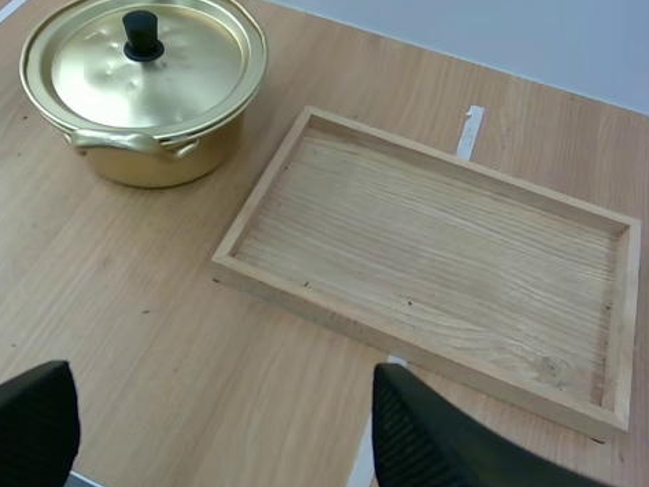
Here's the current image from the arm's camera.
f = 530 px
Input: the depth at the black knob?
Output: Approx. 35.7 centimetres.
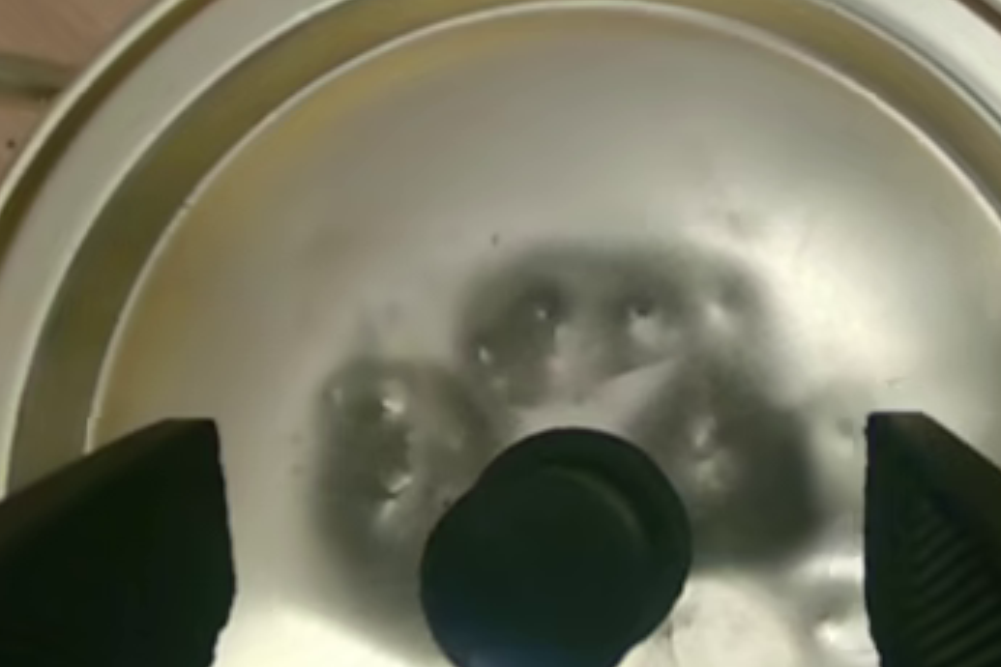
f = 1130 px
Input: the depth at the black knob?
Output: Approx. 11.2 centimetres.
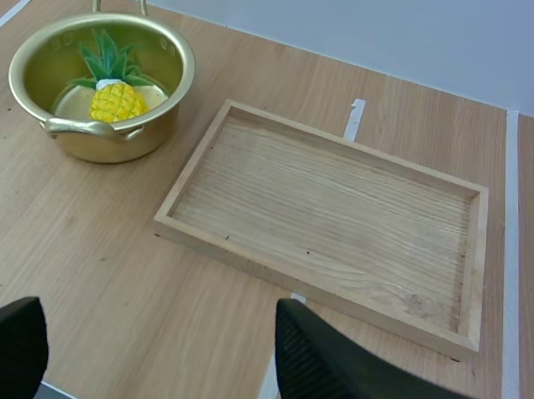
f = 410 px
Input: the depth at the pineapple?
Output: Approx. 36.4 centimetres.
